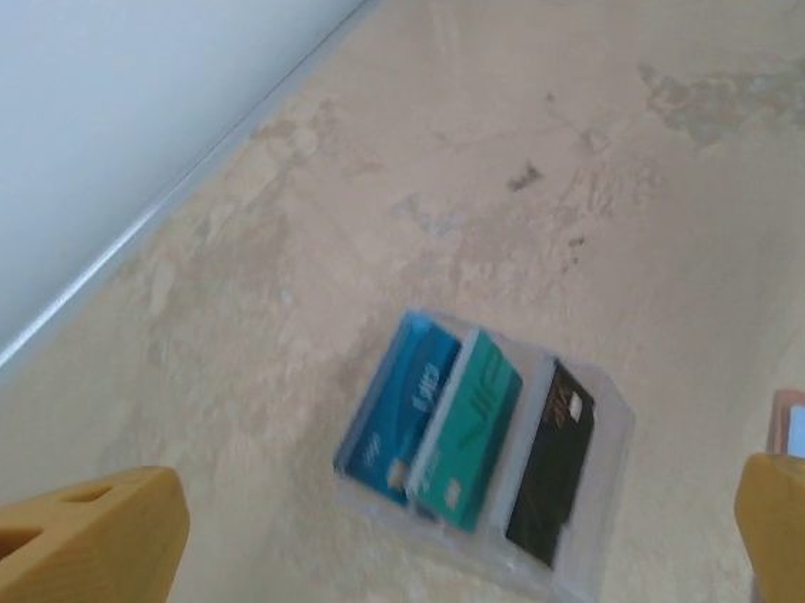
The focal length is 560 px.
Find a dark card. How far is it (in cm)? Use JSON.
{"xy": [544, 505], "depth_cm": 24.8}
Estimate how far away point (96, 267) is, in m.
0.46
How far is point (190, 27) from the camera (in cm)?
54.0
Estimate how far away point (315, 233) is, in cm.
43.1
